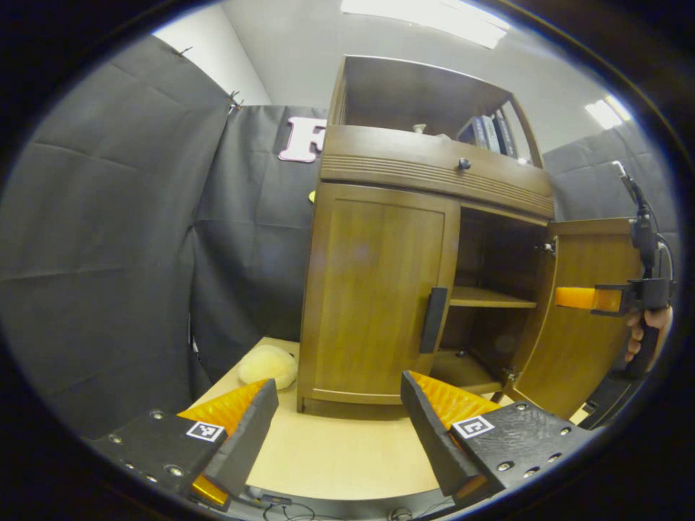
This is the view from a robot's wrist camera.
1. How far is the dark vertical handle at (434, 320) from where the picture was taken (inches)?
16.0
2. How far is the wooden shoe cabinet at (429, 166) from where the picture was taken (inches)?
17.1
3. How far is point (221, 315) from where the picture was taken (inches)?
39.1
4. How far is point (525, 231) from where the picture was taken (inches)?
20.9
5. How far is point (198, 273) from where the picture was taken (inches)?
37.9
6. How far is point (313, 158) from where the picture was taken (inches)?
42.4
